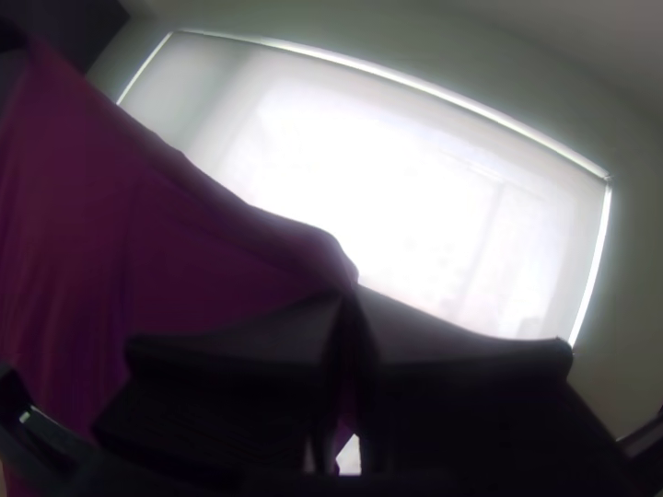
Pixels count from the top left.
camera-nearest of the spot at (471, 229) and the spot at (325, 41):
spot at (471, 229)
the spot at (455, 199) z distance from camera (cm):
79.1
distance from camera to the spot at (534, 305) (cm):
72.9
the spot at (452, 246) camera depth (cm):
77.5
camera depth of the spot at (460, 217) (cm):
78.2
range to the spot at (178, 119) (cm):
91.4
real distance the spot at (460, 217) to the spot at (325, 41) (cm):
73.5
